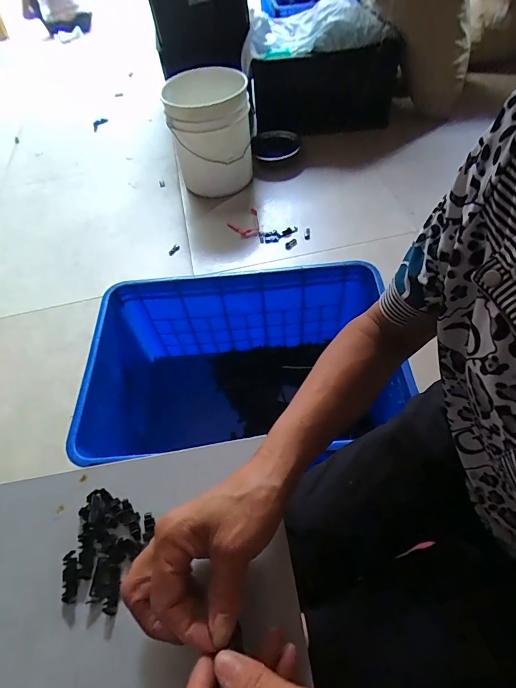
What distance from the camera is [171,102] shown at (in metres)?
1.240

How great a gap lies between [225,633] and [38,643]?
161mm

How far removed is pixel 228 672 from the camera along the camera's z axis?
0.651 feet

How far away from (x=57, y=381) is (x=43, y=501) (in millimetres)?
891

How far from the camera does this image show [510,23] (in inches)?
66.10

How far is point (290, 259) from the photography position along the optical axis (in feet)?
4.259

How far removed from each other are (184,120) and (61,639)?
54.84 inches

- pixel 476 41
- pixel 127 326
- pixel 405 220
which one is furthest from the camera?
pixel 476 41

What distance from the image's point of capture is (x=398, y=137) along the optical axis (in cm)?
160.5

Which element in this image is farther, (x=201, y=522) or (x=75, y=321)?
(x=75, y=321)

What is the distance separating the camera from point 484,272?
0.817 ft

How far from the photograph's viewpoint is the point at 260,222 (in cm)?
138.7

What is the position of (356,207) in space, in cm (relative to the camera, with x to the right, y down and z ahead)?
(37.1, -51.3, 138.7)

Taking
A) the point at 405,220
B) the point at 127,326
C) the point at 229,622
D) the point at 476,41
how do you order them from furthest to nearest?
1. the point at 476,41
2. the point at 405,220
3. the point at 127,326
4. the point at 229,622

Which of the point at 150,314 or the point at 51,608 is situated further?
the point at 150,314

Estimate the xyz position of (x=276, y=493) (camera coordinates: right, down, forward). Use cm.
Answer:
(1.2, 9.9, 24.4)

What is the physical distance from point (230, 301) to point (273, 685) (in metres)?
0.747

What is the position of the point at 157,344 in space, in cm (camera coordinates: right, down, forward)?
(-27.4, 0.3, 100.9)

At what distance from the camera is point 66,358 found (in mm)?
1157

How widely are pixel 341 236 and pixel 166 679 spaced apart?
1.283 meters

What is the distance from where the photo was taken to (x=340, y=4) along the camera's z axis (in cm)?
132.1

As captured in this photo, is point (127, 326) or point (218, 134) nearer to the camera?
point (127, 326)

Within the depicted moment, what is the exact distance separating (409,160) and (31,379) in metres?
1.622
